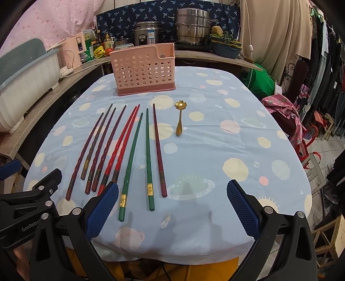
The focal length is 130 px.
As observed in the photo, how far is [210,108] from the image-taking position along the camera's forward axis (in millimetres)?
321

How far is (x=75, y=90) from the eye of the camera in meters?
0.584

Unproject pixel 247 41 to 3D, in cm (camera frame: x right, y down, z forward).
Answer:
(69.8, -97.8, 82.5)

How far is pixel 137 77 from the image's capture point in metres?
0.346

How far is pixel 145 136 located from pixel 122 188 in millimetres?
114

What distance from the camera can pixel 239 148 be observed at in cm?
23.5

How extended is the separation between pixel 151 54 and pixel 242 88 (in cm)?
35.0

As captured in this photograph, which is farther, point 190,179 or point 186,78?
point 186,78

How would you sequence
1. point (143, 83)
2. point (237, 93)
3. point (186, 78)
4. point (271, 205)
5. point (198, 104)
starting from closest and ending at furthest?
point (271, 205) < point (198, 104) < point (143, 83) < point (237, 93) < point (186, 78)

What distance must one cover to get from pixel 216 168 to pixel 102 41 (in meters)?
1.379

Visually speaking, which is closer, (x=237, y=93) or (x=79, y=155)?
(x=79, y=155)

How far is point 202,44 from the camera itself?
802 mm

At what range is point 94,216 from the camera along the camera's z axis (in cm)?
6.5

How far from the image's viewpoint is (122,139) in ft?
0.838

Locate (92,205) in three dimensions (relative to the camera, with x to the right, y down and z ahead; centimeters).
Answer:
(-5.3, 4.0, 7.0)

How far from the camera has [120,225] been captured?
0.488 ft

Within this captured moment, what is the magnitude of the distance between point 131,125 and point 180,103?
0.443ft
